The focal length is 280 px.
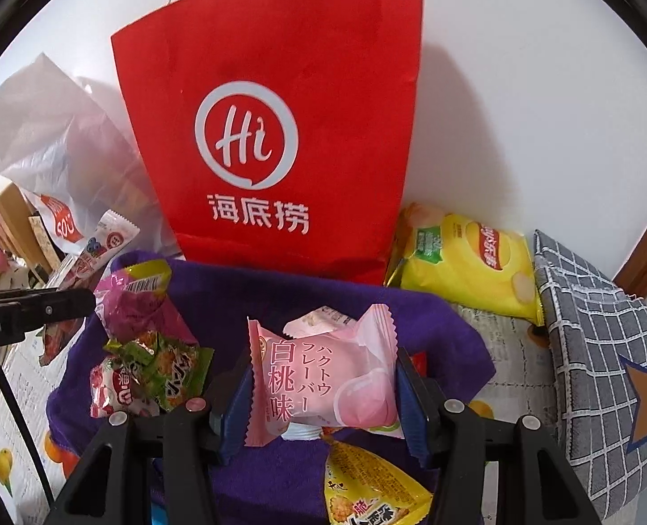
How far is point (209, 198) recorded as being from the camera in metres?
0.22

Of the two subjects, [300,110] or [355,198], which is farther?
[355,198]

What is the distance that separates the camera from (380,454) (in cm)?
15.8

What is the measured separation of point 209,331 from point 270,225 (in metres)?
0.11

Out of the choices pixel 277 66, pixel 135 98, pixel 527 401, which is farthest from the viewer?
pixel 527 401

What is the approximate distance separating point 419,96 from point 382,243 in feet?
0.53

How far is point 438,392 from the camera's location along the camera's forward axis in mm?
77

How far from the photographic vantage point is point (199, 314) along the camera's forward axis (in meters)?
0.25

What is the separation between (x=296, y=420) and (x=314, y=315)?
10.8cm

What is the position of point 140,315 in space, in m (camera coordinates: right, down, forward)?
(-0.151, 0.041, 0.188)

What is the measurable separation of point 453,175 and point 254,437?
30.6cm

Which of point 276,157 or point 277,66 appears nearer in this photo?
point 277,66

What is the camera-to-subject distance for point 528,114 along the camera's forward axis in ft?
0.65

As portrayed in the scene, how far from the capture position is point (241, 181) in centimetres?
19.9

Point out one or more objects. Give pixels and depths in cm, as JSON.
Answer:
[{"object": "pink peach cake packet", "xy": [320, 376], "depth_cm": 9.3}, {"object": "purple cloth", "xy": [275, 300], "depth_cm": 24.8}, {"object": "red paper bag", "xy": [275, 112], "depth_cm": 15.4}]

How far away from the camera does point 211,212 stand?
0.23 meters

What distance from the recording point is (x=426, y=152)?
0.27 metres

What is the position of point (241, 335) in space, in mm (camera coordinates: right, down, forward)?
(-74, 64, 234)
